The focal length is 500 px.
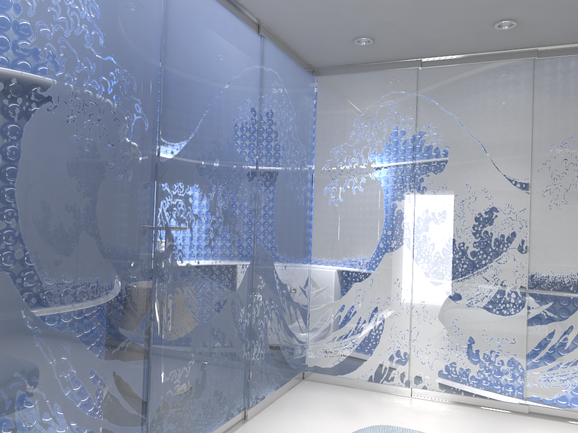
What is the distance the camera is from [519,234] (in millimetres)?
3782

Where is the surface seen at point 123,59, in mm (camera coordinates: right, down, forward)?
(-761, -722, 2299)

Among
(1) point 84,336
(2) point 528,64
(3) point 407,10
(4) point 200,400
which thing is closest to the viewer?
(1) point 84,336

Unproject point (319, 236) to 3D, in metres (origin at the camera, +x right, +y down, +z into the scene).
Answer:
(0.26, 0.18, 4.38)

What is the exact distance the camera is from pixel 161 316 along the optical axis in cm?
257

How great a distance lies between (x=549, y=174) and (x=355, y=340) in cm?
200

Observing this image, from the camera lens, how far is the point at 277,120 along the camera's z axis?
377 cm

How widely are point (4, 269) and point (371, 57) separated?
10.6ft

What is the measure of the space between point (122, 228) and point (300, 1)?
1819 millimetres

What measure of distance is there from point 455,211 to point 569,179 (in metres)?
0.84

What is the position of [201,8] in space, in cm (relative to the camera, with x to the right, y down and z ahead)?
(-49, -118, 284)

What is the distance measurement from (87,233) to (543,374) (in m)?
3.35

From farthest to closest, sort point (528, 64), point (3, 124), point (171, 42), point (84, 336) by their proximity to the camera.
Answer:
point (528, 64), point (171, 42), point (84, 336), point (3, 124)

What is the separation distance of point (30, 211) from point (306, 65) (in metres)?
2.95

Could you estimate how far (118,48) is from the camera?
7.45ft

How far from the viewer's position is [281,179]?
386 centimetres

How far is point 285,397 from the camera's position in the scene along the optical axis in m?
3.92

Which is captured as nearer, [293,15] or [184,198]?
[184,198]

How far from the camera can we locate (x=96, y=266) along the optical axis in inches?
85.8

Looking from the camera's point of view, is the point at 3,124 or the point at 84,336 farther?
the point at 84,336

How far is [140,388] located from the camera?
2468 millimetres

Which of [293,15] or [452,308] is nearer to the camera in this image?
[293,15]

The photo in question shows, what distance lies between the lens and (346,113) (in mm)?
4312
